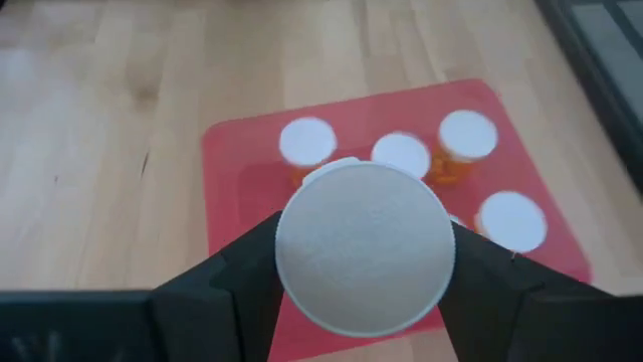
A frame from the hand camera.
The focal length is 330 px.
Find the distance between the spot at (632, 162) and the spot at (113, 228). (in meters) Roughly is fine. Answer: Around 0.51 meters.
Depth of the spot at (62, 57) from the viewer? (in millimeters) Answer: 388 millimeters, roughly.
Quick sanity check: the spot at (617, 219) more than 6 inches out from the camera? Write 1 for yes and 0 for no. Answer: 1
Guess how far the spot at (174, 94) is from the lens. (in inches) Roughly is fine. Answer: 14 inches, roughly.
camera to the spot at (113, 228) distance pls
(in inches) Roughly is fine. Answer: 12 inches from the camera.
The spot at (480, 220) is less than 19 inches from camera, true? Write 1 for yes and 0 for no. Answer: 1
